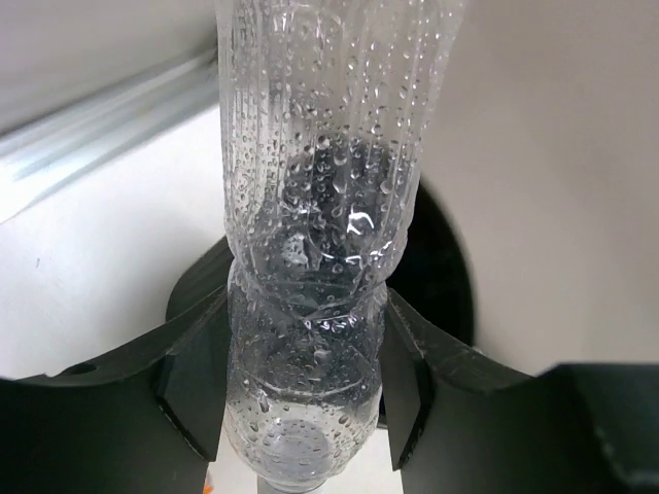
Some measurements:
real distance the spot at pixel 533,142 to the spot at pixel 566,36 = 13.9 centimeters
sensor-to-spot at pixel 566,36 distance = 48.1 centimeters
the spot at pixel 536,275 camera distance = 70.6 centimeters
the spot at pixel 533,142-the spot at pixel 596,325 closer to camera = The spot at pixel 533,142
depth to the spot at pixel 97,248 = 44.0 centimeters
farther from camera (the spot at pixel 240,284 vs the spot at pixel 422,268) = The spot at pixel 422,268
